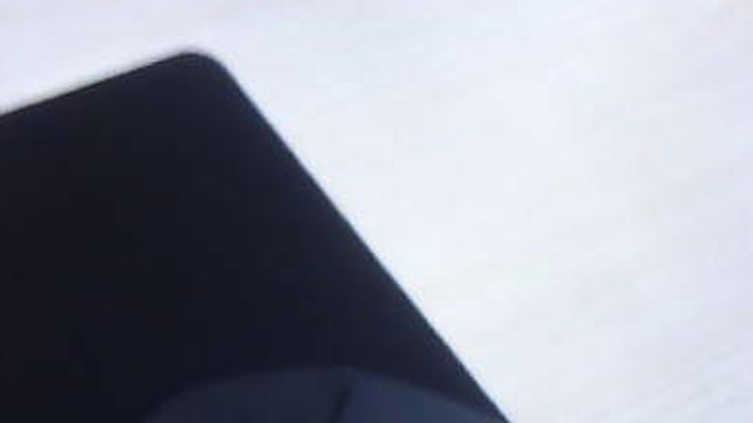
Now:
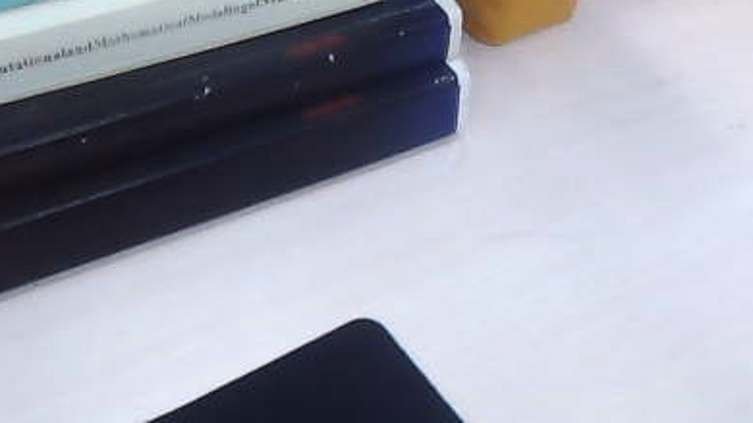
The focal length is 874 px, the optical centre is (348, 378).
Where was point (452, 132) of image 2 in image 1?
out of view
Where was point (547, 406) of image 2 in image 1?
[432, 187]
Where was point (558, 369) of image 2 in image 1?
[446, 144]
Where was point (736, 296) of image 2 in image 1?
[647, 77]
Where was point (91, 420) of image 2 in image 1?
out of view
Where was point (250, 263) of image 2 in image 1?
out of view
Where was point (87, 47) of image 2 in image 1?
out of view
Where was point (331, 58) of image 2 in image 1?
out of view
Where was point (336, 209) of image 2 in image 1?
out of view
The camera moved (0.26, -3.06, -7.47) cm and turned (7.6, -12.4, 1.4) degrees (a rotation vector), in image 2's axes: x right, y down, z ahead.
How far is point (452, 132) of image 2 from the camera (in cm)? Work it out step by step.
Same point in image 1: out of view, so can't triangulate
Depth: about 36.8 cm
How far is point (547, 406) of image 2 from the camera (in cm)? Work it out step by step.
Same point in image 1: (432, 187)
Lens distortion: small
Without the rotation = (432, 187) rotated by (-7.6, 12.4, -1.4) degrees = (623, 296)
Disparity in y = 296 - 406 = -110 px
Pixels from centre = 296 - 378 = -82 px
Depth = (focal length * move down - pixels from centre * move ahead) / disparity = (874 * (-3.06) - (-82) * (-7.47)) / (-110) = (-2674.44 - 612.54) / (-110) = -3286.98 / (-110) = 29.9 cm
